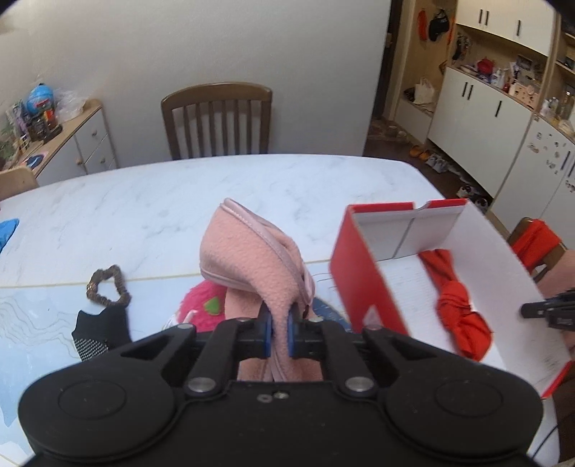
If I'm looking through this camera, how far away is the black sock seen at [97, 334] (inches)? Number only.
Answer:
9.0
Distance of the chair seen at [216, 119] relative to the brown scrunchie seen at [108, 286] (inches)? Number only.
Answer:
36.6
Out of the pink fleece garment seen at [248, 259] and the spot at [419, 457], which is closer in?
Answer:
spot at [419, 457]
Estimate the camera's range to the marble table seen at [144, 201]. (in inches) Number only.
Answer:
16.8
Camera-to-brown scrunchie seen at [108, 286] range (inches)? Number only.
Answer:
12.0
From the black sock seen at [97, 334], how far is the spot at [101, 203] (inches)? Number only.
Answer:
11.7
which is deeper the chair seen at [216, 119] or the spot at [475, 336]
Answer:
chair seen at [216, 119]
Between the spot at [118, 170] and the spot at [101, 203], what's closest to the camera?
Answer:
spot at [101, 203]
